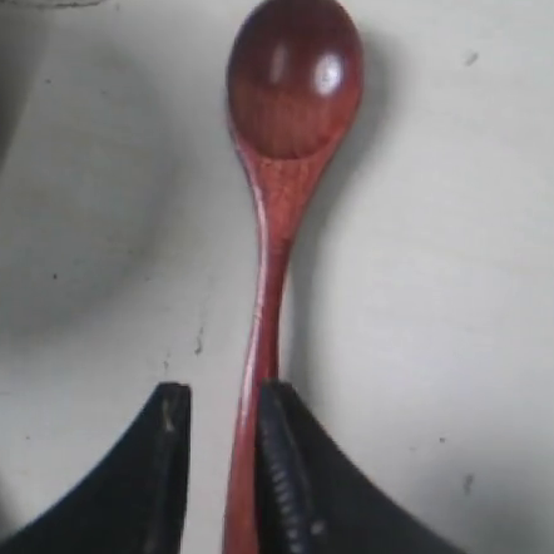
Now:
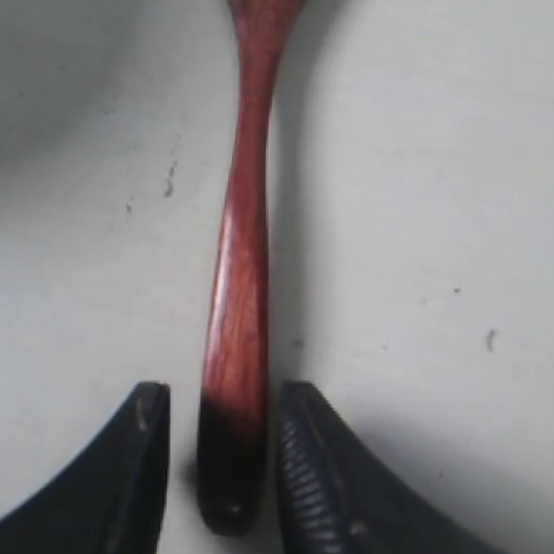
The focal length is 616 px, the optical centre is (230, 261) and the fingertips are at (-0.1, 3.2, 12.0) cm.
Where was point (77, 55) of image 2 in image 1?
[120, 229]
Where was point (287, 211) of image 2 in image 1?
[299, 366]
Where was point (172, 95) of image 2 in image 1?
[200, 265]
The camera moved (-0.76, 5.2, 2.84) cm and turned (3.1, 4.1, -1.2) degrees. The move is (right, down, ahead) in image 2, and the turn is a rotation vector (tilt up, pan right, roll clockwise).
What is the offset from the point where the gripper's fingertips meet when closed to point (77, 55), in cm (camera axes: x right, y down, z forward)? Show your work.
In image 1: (120, 229)
Lens distortion: small
Without the rotation = (120, 229) rotated by (-3.1, -4.1, 1.2) degrees = (74, 259)
Shift in y = 259 - 55 = 204 px
Pixels from centre = 259 - 261 = -2 px
Depth = (focal length * move down - pixels from centre * move ahead) / shift = (616 * 5.2 - (-2) * 2.84) / 204 = (3203.2 - (-5.68)) / 204 = 3208.88 / 204 = 15.7 cm
Right of the camera = (x - centre x) * depth / focal length = (77 - 230) * 15.7 / 616 = -3.9 cm
Down from the camera = (y - centre y) * depth / focal length = (55 - 261) * 15.7 / 616 = -5.3 cm
Offset = (right, down, depth) - fingertips = (-3.9, -5.3, 15.7) - (-0.1, 3.2, 12.0) = (-3.8, -8.5, 3.7) cm
Would the fingertips close on that exact spot? no
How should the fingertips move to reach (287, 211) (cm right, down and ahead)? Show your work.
In image 1: (299, 366)
Lens distortion: small
Without the rotation = (299, 366) rotated by (-3.1, -4.1, 1.2) degrees = (253, 401)
Shift in y = 401 - 211 = 190 px
Pixels from centre = 401 - 261 = 140 px
Depth = (focal length * move down - pixels from centre * move ahead) / shift = (616 * 5.2 - 140 * 2.84) / 190 = (3203.2 - 397.6) / 190 = 2805.6 / 190 = 14.8 cm
Right of the camera = (x - centre x) * depth / focal length = (287 - 230) * 14.8 / 616 = 1.4 cm
Down from the camera = (y - centre y) * depth / focal length = (211 - 261) * 14.8 / 616 = -1.2 cm
Offset = (right, down, depth) - fingertips = (1.4, -1.2, 14.8) - (-0.1, 3.2, 12.0) = (1.5, -4.4, 2.8) cm
Would the fingertips close on that exact spot? no
